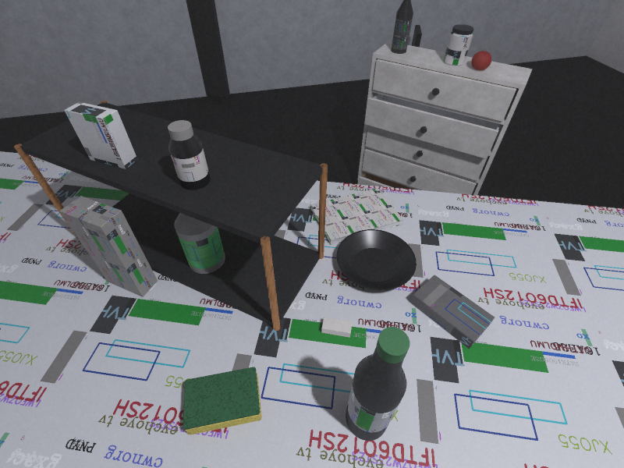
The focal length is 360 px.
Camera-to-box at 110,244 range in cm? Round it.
55 centimeters
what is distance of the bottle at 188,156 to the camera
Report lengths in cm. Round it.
48 centimeters
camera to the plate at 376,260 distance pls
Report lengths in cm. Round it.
71 centimeters
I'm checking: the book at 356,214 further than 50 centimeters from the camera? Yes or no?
yes
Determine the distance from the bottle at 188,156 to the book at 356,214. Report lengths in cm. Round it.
41 centimeters
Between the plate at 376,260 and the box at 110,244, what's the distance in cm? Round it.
47 centimeters
